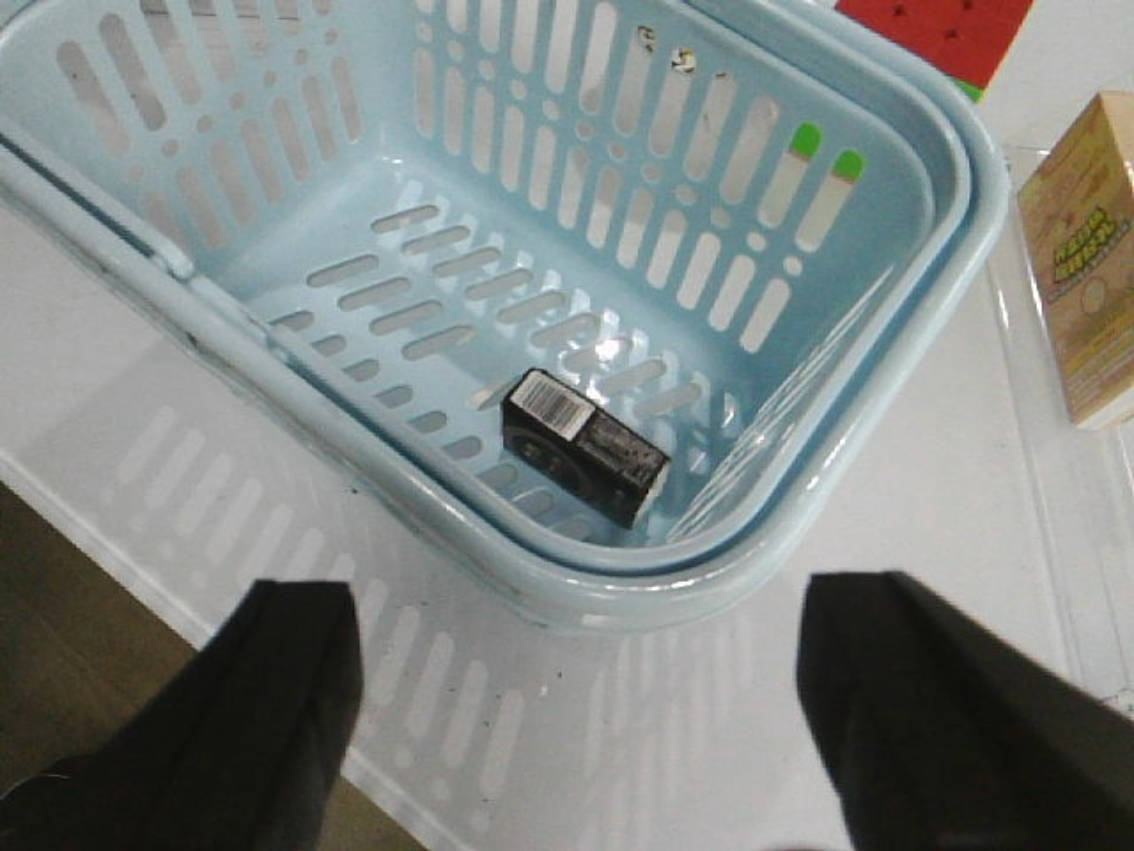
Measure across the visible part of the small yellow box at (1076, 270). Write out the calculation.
Real size ≈ 16.2 cm
Edges: (1076, 119), (1076, 422)
Size in pixels = 422 − 119 = 303 px
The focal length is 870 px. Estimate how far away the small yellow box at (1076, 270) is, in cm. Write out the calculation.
Distance = focal length × real size ÷ size in pixels = 870 × 16.2 ÷ 303 = 46.5 cm
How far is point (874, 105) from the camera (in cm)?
30.7
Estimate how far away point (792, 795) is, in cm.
36.5
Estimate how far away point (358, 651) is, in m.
0.110
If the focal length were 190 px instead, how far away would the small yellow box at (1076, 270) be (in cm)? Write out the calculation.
Distance = focal length × real size ÷ size in pixels = 190 × 16.2 ÷ 303 = 10.2 cm
